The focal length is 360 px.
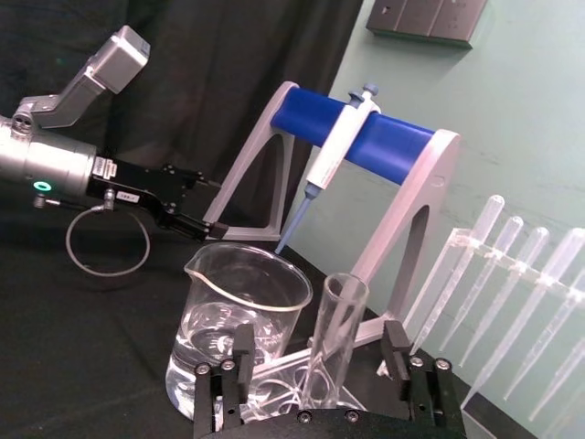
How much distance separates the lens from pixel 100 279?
1.292ft

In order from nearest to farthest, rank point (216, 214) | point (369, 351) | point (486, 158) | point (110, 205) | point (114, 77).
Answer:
1. point (114, 77)
2. point (110, 205)
3. point (369, 351)
4. point (216, 214)
5. point (486, 158)

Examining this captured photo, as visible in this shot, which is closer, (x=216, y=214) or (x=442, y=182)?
(x=442, y=182)

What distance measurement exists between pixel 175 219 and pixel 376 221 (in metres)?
0.603

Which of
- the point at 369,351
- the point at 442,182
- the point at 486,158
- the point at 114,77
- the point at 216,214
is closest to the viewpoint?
the point at 114,77

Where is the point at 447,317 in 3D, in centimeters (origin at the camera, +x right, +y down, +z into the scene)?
(33.0, 20.7, 75.9)

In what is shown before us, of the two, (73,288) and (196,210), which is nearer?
(73,288)

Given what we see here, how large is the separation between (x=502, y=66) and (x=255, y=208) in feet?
2.187

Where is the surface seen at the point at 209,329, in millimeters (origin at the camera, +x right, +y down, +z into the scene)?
(-58, 78, 256)

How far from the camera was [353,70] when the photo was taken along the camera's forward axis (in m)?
0.929

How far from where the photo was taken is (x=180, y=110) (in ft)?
2.696

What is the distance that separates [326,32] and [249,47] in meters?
0.193

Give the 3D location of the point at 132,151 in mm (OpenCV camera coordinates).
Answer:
(-360, -155, 808)

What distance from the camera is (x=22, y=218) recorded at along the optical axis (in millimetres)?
448

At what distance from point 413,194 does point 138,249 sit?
35.0cm

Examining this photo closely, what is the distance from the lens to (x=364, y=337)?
456mm

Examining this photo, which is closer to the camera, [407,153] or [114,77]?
[114,77]

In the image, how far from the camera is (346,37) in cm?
89.0

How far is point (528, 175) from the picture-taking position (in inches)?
26.14

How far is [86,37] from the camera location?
0.638 metres

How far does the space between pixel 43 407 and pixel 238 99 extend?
2.487 feet

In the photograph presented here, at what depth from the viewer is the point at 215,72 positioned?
82.0 centimetres

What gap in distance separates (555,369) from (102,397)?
72.2 cm
